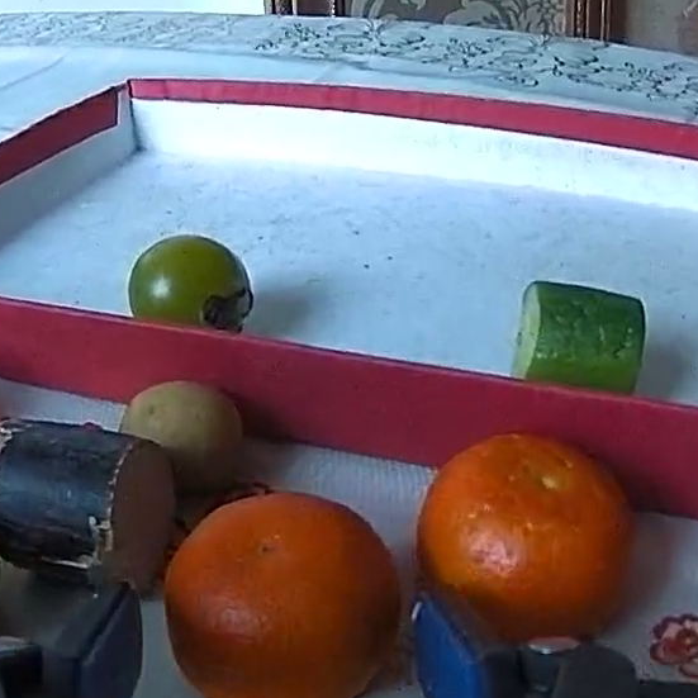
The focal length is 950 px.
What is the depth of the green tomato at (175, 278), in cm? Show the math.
Actual span ≈ 3.4 cm
Edge pixels: (130, 274), (250, 286)
Span in pixels = sqrt((250 - 130)^2 + (286 - 274)^2) = 121 px
Depth = focal length * actual span / span in pixels = 950 * 3.4 / 121 = 26.7 cm
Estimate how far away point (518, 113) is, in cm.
35.6
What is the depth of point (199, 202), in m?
0.373
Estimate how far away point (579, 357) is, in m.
0.218
